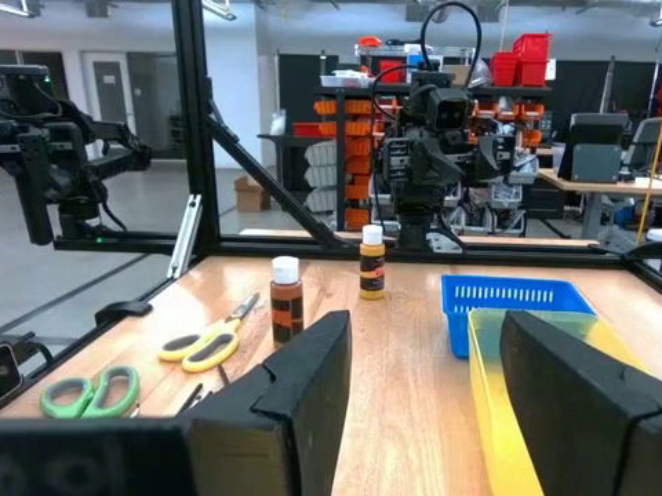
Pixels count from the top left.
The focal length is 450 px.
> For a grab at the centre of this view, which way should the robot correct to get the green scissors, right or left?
left
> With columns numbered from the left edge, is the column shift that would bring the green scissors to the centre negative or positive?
positive
